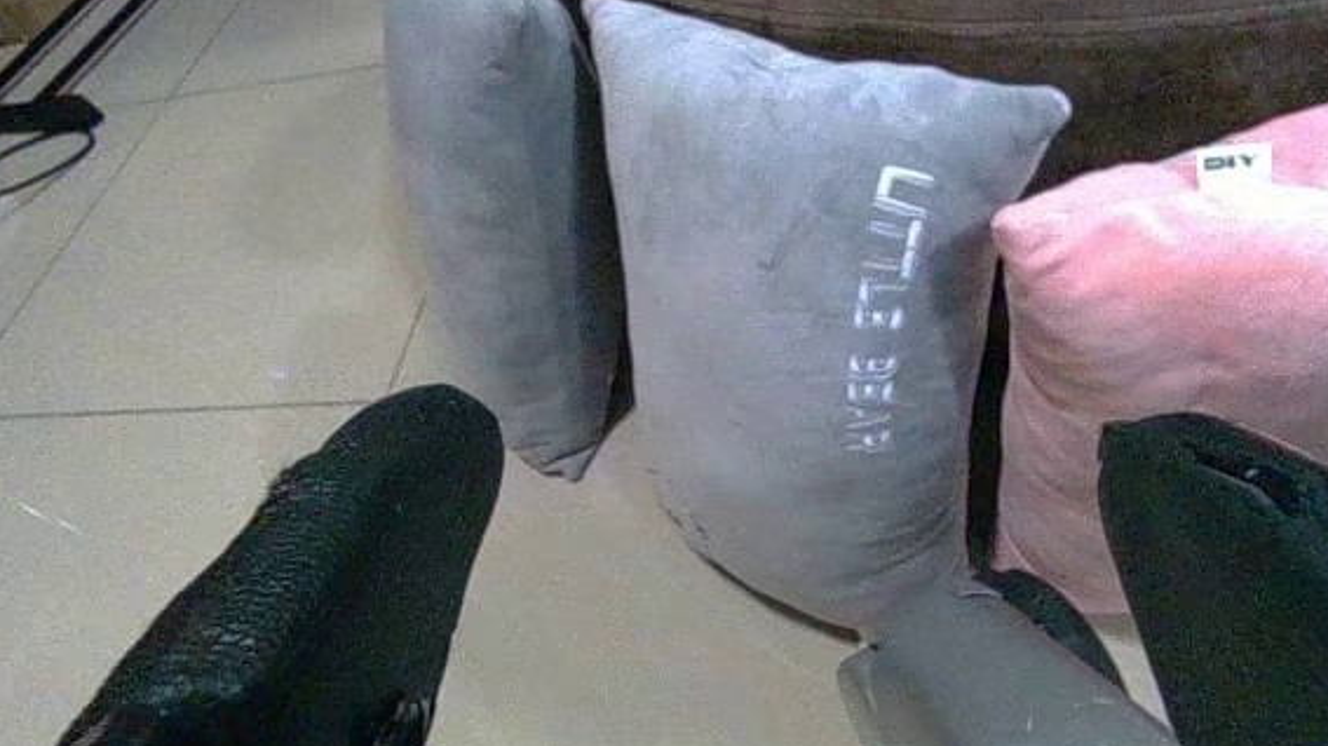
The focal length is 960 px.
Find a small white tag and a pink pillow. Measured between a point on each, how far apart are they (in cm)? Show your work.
Small white tag: at (1232, 160), depth ≈ 37.1 cm
Pink pillow: at (1279, 306), depth ≈ 38.3 cm
Difference across the image ≈ 6.1 cm
Depth difference = 38.3 − 37.1 = 1.2 cm
Total distance = √(difference across the image² + depth difference²) = √(6.1² + 1.2²) = 6.2 cm
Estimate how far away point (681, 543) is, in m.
0.742
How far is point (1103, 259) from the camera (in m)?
0.388
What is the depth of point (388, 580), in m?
0.072
